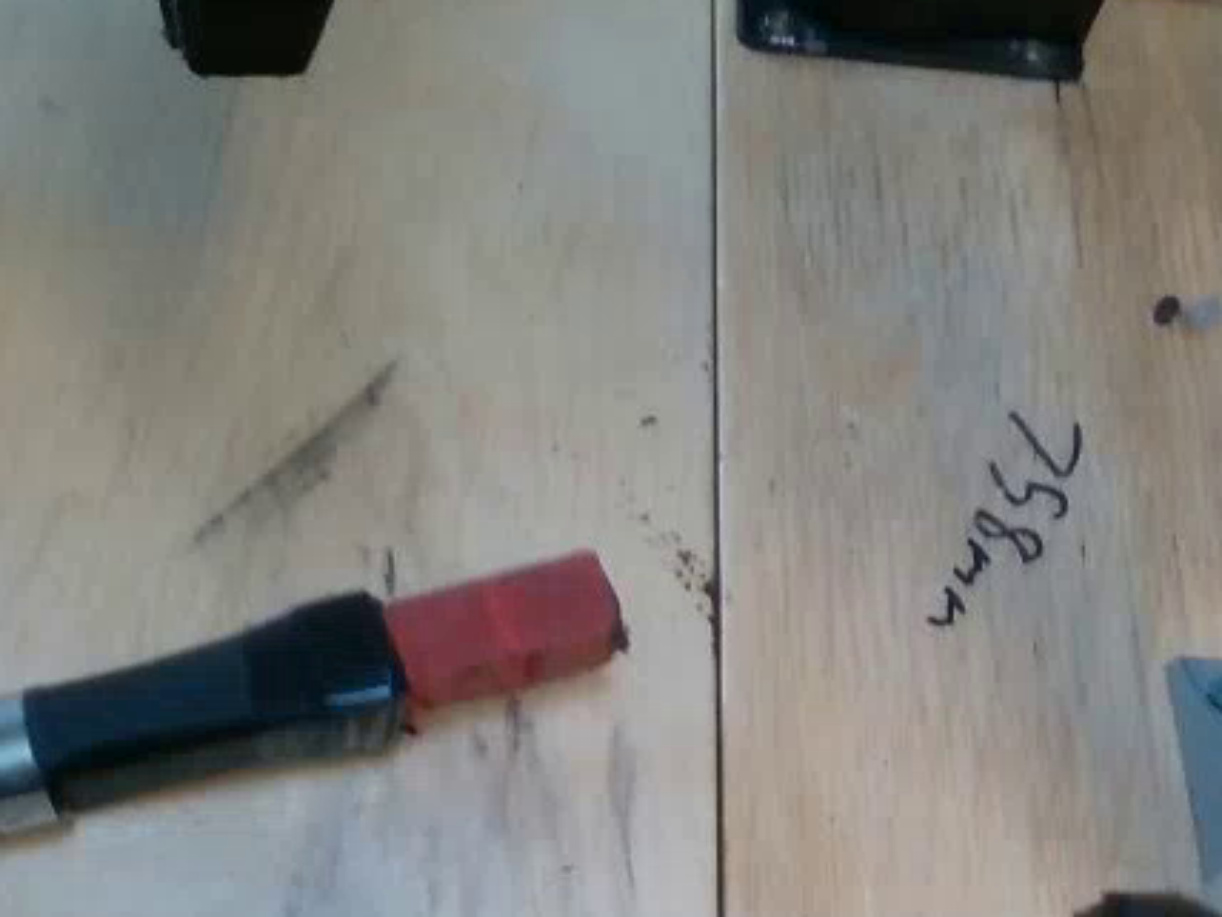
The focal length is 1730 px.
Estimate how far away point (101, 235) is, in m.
0.41
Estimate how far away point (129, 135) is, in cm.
42.7
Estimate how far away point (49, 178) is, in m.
0.42
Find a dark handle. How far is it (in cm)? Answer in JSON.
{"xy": [304, 684], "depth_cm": 33.5}
